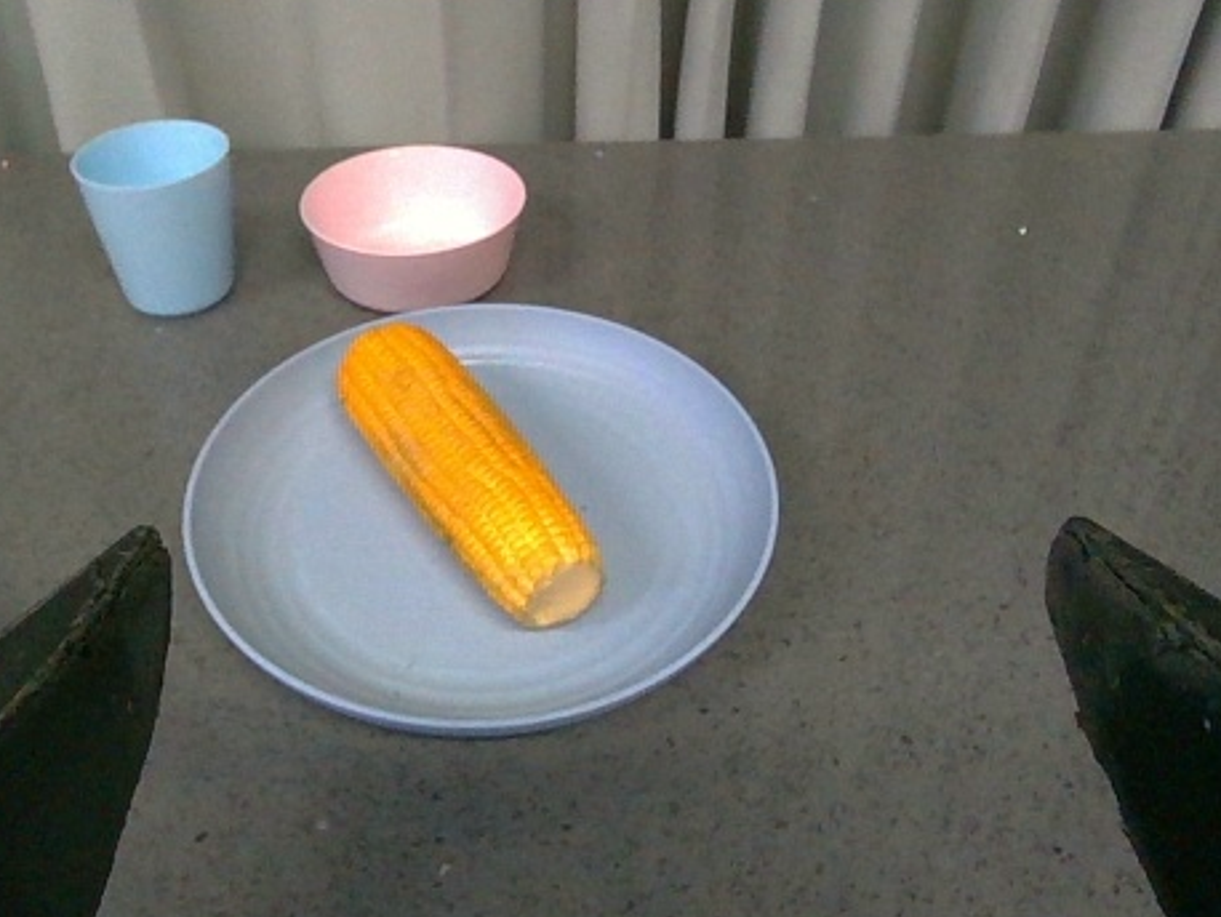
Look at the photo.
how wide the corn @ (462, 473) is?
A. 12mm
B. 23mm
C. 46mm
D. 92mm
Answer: C.
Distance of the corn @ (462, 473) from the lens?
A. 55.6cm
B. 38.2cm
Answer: B.
